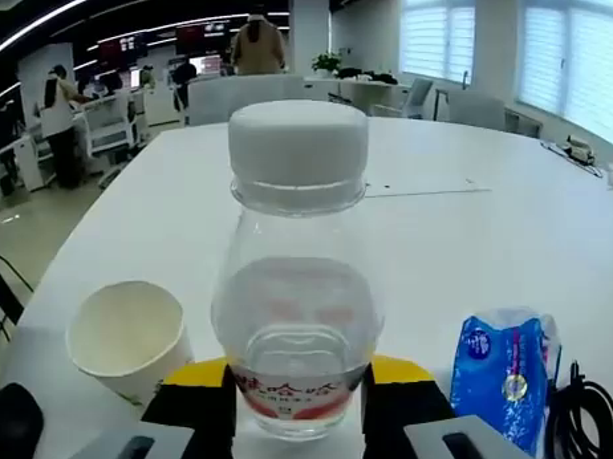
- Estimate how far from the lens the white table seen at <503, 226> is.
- 0.344 metres
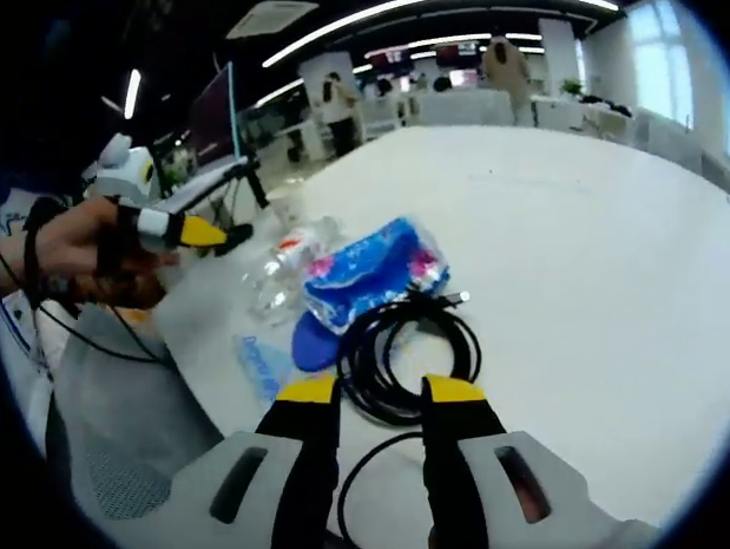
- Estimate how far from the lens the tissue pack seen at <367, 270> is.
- 0.239 metres
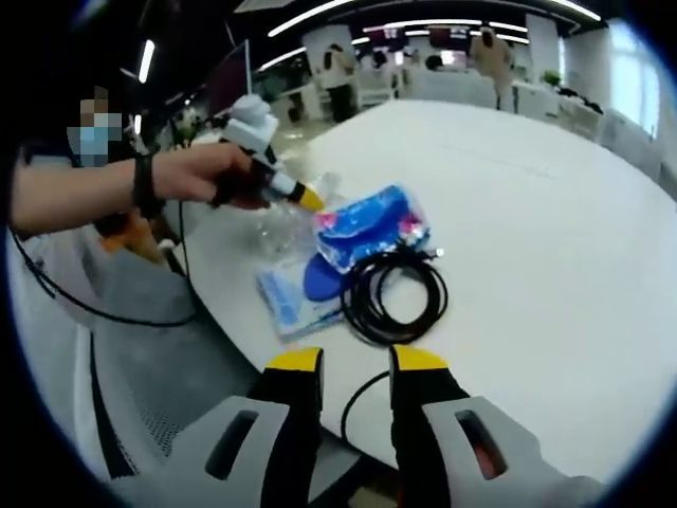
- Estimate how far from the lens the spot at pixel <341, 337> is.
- 0.224 metres
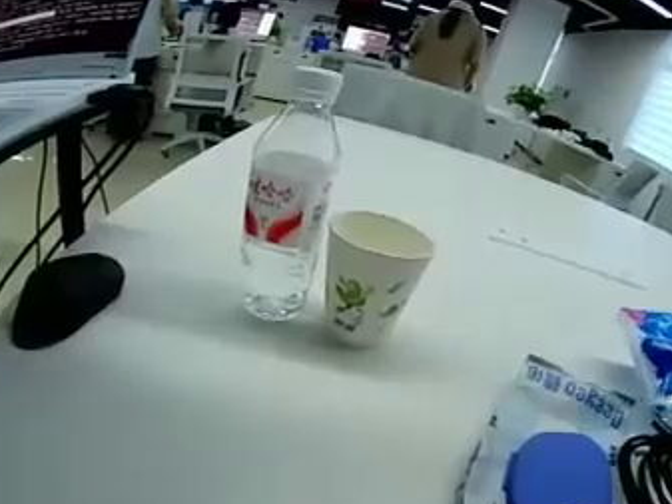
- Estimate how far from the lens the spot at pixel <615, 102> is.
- 4.053 metres
